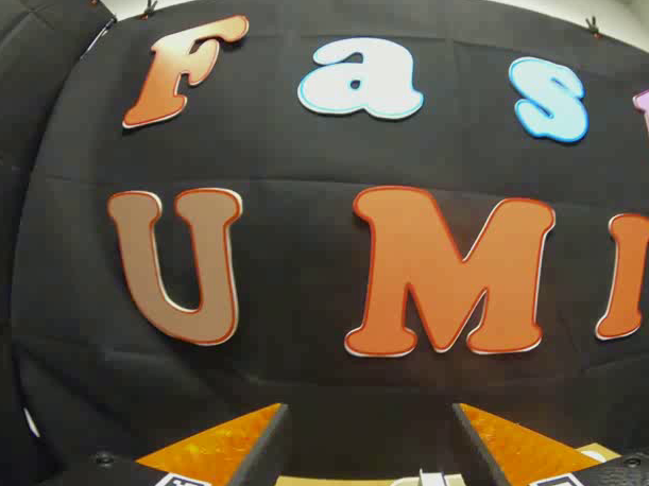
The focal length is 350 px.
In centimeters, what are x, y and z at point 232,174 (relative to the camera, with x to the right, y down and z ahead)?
(-16.8, -13.8, 58.3)

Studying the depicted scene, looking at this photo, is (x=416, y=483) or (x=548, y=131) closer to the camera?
(x=416, y=483)

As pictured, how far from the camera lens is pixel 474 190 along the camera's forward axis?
0.539 m

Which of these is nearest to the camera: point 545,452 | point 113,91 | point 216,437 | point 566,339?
point 545,452

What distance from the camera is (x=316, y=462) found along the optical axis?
0.601 metres

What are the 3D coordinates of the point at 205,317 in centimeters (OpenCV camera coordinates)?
(-21.8, 15.1, 57.5)

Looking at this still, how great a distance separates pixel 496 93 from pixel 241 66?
52.2 centimetres

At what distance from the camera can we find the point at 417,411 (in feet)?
1.819

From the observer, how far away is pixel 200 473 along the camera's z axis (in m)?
0.071

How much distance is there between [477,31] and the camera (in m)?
0.566

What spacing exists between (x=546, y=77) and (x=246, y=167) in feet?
2.172

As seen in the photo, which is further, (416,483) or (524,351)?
(524,351)

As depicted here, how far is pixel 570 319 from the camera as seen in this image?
522 mm

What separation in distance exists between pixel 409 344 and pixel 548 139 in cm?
52.4

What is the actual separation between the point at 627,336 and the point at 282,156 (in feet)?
2.795

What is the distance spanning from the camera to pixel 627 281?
0.507 m

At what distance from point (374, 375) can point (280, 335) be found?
0.608 feet

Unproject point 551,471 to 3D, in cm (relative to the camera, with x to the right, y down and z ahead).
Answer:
(6.0, 7.3, 5.7)

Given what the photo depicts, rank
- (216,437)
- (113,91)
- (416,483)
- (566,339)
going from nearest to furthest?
1. (216,437)
2. (416,483)
3. (566,339)
4. (113,91)

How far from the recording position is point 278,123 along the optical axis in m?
0.583

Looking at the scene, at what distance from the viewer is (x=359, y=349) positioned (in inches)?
21.87

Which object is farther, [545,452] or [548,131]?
[548,131]

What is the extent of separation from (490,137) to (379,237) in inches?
11.74
